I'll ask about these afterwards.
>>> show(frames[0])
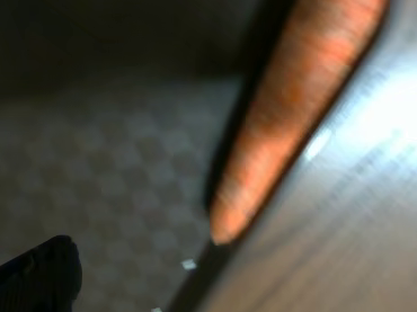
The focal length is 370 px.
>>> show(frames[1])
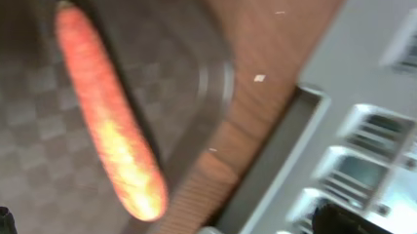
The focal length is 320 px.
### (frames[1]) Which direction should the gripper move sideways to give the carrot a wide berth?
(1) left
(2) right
(2) right

